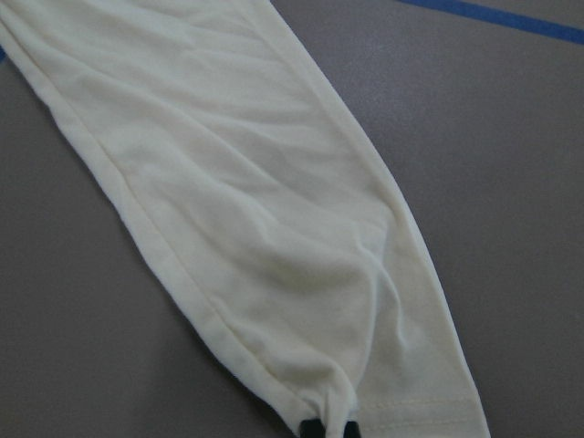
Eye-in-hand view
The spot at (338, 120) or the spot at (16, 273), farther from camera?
The spot at (338, 120).

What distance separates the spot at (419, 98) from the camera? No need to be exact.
21 cm.

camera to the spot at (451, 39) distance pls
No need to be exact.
22 cm.

